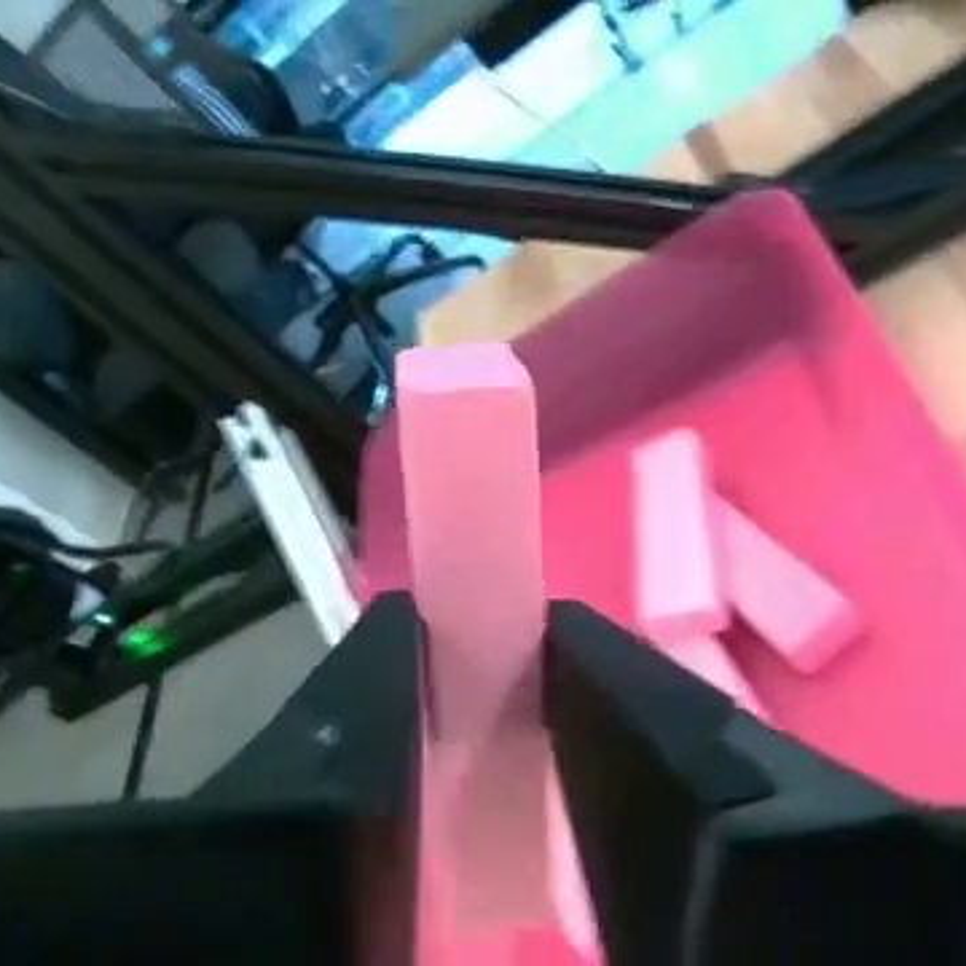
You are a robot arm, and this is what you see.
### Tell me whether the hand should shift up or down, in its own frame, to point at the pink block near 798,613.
down

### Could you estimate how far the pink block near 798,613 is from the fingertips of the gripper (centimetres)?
18.0

